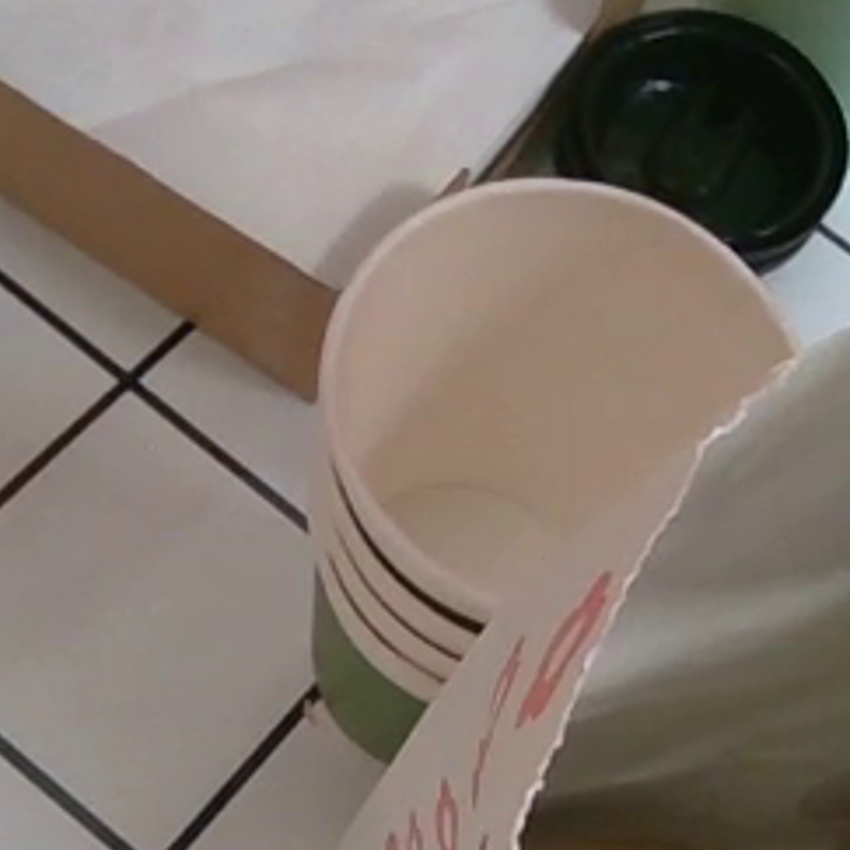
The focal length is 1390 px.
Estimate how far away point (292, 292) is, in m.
0.363
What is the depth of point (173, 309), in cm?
40.6
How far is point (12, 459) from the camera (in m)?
0.381
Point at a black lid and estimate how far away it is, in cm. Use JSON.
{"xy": [697, 113], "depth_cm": 44.5}
